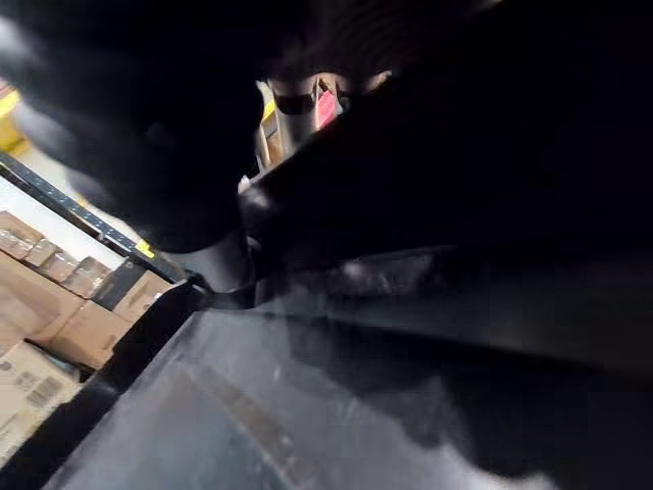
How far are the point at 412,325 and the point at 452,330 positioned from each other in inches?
0.40

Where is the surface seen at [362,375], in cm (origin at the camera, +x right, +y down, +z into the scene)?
(1.3, 2.9, 8.1)

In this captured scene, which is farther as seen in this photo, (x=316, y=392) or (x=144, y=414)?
(x=144, y=414)

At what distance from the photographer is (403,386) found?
0.072 meters

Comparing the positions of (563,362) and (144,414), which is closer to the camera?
(563,362)

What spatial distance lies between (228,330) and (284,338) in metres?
0.049

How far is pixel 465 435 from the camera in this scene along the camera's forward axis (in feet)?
0.188

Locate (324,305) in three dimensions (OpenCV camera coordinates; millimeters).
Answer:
(5, 15, 107)

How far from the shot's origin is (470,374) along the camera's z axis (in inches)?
2.50

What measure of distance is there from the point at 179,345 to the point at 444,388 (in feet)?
0.599

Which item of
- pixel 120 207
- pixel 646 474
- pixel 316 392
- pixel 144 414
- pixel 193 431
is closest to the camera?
pixel 646 474

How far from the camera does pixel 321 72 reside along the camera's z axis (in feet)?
0.286

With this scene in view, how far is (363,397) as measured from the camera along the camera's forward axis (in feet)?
0.253

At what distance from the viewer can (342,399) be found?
81 millimetres

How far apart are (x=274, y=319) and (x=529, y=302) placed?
81 millimetres

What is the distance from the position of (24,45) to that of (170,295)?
0.629 ft

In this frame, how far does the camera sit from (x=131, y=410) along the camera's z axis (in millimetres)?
180

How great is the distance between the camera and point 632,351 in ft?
0.162

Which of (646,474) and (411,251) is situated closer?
(646,474)

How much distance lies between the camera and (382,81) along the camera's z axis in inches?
3.19

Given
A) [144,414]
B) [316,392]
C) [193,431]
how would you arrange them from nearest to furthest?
[316,392]
[193,431]
[144,414]

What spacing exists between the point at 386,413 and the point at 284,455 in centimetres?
3.9

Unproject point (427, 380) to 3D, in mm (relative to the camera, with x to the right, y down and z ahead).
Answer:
(25, 25, 69)
